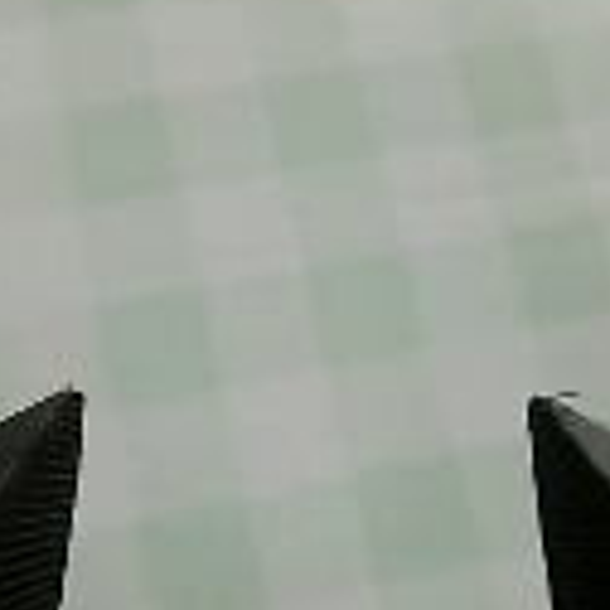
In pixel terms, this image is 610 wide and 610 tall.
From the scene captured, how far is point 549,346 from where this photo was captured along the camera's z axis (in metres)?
0.43

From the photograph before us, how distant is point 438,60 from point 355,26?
0.04 metres

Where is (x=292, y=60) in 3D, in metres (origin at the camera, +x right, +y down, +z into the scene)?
(-0.005, -0.095, 0.449)

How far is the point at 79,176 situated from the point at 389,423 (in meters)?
0.14

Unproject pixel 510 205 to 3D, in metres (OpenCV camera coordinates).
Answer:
(0.079, -0.038, 0.445)

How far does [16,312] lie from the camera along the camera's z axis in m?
0.41

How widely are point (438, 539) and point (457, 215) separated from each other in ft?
0.40

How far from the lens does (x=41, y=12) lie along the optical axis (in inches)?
17.39

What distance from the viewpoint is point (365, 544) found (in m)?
0.41

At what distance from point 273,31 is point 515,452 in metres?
0.18

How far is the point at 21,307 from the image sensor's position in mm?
413

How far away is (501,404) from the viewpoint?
0.42 metres

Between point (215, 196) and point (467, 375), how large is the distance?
11.4 centimetres

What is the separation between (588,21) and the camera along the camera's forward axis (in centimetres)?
46.9

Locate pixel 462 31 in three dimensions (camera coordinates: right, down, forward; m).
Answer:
(0.063, -0.110, 0.461)

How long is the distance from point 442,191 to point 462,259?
28 millimetres

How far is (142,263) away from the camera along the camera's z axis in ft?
1.39

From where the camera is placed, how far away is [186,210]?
16.90 inches
